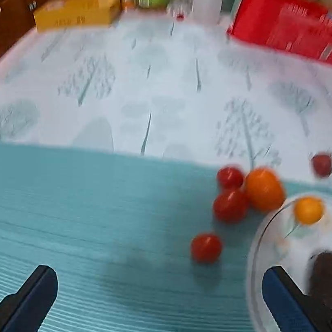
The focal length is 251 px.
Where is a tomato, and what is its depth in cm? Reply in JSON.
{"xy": [206, 247], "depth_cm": 20.5}
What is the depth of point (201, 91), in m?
0.33
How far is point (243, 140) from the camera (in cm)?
28.8
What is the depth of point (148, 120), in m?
0.30
